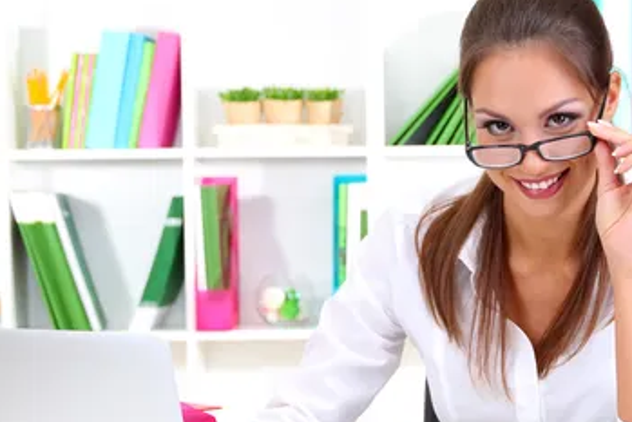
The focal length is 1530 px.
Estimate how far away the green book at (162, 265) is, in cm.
342.6
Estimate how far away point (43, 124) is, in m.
3.44
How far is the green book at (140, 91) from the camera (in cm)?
343.8
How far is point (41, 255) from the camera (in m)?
3.40
